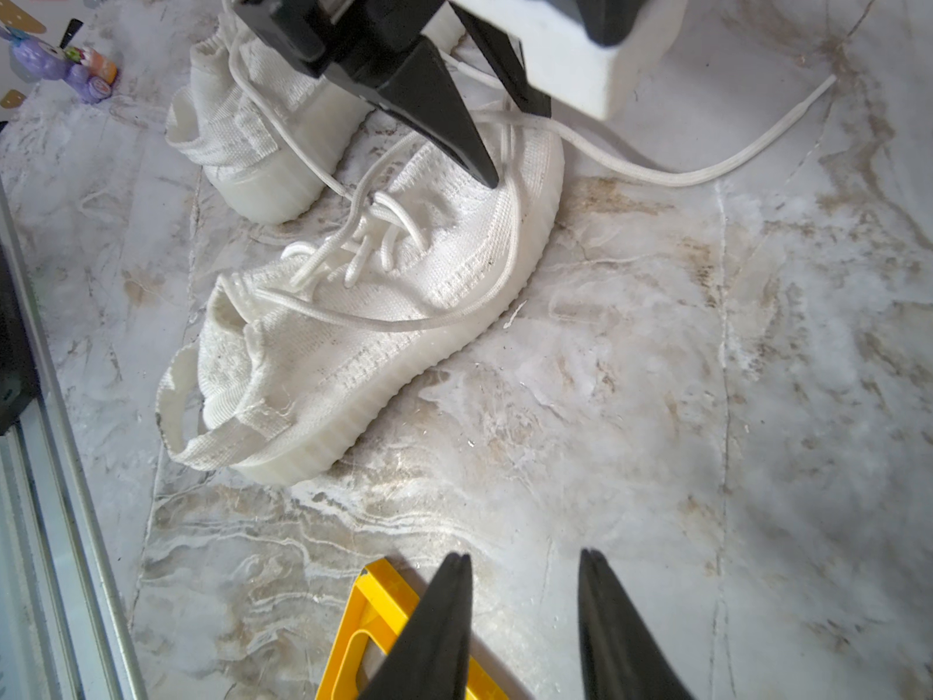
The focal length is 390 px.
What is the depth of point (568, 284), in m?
0.204
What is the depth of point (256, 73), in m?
0.215
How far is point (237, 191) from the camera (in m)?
0.243
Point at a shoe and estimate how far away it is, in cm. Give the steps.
Location: (297, 363)
Edges: (175, 460), (546, 131)
Apparent size = sqrt((546 - 175)**2 + (460 - 131)**2) = 496 px
Physical size ~ 22.1 cm
Distance from the camera = focal length * physical size / apparent size = 390 * 22.1 / 496 = 17.4 cm
